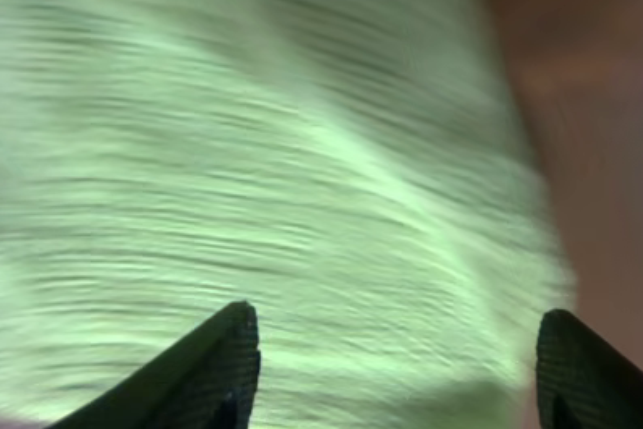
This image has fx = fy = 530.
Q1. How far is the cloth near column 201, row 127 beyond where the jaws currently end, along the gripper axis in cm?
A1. 6.4

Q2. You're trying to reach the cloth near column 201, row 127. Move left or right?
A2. left

